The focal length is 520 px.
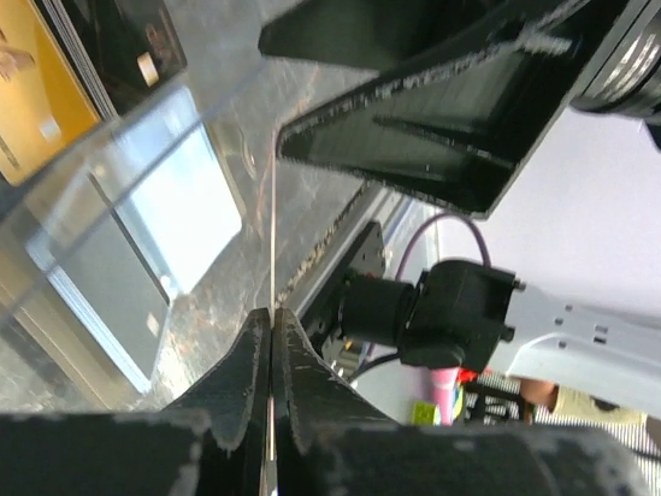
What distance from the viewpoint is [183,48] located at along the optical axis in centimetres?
28.1

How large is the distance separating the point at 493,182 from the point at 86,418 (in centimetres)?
18.0

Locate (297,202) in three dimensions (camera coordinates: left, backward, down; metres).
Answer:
(0.027, -0.415, -0.036)

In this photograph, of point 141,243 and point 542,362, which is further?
point 542,362

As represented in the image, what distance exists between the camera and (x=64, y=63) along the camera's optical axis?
0.711 ft

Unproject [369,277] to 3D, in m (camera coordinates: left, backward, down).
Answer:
(-0.034, -0.484, 0.027)

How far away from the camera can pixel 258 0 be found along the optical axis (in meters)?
0.337

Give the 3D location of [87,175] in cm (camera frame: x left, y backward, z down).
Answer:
(11.4, -23.4, -3.4)

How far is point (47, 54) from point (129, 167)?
0.213 ft

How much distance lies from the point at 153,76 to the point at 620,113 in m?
0.216

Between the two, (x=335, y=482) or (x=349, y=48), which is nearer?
(x=335, y=482)

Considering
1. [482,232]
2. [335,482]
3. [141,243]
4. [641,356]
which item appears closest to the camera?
[335,482]

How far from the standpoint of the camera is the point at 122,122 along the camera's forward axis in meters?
0.249

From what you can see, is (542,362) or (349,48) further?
(542,362)

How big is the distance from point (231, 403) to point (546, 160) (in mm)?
631

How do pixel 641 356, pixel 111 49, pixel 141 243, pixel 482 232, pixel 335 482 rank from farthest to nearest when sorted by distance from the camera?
1. pixel 482 232
2. pixel 641 356
3. pixel 141 243
4. pixel 111 49
5. pixel 335 482

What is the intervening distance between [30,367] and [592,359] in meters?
0.369

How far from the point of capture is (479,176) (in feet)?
0.652

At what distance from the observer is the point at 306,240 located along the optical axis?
436mm

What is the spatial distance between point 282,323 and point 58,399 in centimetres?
16.2

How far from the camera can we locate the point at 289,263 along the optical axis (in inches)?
16.35

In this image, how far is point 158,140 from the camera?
0.271m

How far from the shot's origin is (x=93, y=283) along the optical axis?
0.802 feet
